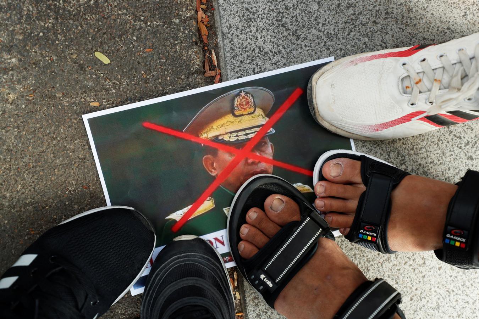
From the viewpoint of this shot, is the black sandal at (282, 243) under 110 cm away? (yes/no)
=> Yes
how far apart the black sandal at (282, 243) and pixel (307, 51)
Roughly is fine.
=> About 31 cm
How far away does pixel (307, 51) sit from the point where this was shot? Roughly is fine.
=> About 54 cm
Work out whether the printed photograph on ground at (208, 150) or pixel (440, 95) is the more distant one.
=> The printed photograph on ground at (208, 150)
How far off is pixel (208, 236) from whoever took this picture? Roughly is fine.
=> About 53 cm
